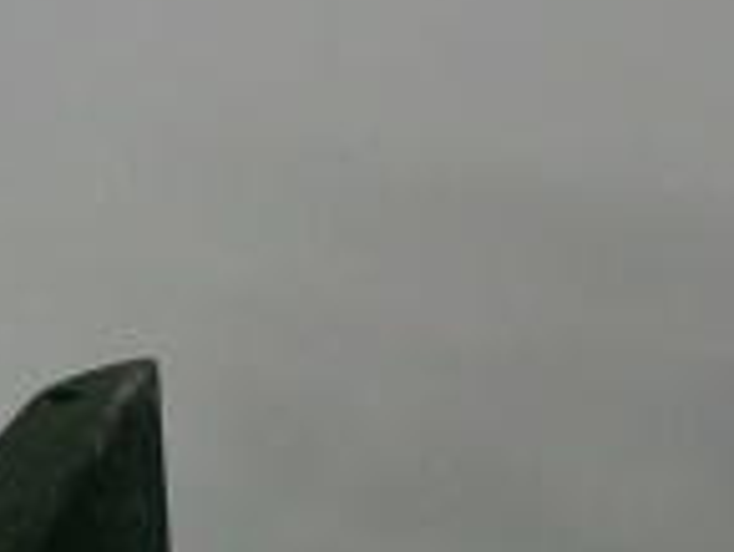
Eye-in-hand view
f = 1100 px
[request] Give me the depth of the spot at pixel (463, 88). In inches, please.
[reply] 6.7 in from the camera.
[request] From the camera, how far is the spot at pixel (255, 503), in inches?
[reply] Maybe 4.9 in.
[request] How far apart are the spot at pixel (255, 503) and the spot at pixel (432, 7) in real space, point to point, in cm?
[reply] About 9.4 cm, straight-line.
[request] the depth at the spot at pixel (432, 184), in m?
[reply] 0.157 m.
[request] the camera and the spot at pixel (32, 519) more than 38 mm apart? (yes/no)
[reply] Yes.
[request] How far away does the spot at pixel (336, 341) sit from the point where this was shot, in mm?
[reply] Estimated at 140 mm.
